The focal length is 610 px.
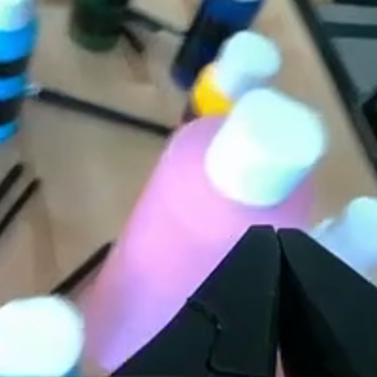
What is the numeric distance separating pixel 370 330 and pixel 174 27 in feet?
1.223

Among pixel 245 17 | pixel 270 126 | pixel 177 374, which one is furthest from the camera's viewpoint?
pixel 245 17

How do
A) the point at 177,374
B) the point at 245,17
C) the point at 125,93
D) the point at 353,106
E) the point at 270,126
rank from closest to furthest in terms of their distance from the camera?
the point at 177,374 < the point at 270,126 < the point at 245,17 < the point at 125,93 < the point at 353,106

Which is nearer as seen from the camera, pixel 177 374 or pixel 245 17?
pixel 177 374

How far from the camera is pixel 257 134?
163 millimetres

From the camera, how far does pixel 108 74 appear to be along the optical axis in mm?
375

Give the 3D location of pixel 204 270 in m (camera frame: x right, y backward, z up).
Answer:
(0.005, -0.181, -0.024)

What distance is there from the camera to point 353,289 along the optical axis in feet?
0.259

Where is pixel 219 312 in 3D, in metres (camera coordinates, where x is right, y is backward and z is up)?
(0.004, -0.074, -0.015)

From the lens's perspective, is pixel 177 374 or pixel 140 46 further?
pixel 140 46

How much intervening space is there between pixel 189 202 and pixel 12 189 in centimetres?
16.7

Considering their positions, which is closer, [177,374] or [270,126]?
[177,374]

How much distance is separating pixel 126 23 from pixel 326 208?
17.7 cm

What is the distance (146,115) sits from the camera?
368 millimetres

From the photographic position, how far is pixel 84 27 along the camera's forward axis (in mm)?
367

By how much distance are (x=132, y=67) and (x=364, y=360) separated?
13.43 inches

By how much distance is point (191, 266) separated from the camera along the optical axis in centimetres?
18.3

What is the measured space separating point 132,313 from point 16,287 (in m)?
0.090

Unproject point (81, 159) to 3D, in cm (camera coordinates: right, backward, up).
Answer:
(-5.8, -33.7, 1.6)

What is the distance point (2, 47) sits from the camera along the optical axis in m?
0.271

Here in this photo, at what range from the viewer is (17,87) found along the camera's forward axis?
0.980ft

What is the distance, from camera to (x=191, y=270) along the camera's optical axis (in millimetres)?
184
